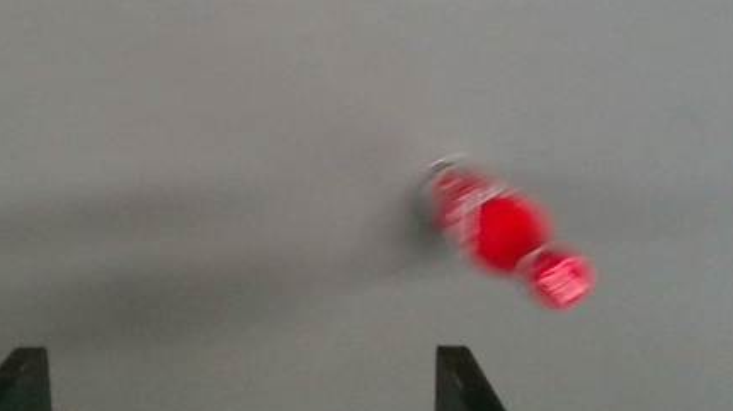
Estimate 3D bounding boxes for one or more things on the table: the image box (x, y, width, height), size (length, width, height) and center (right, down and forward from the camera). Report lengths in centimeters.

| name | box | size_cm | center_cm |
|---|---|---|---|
| red bottle | [425, 161, 170, 146] | [5.1, 3.9, 17.8] | [7.9, 1.0, 45.2] |

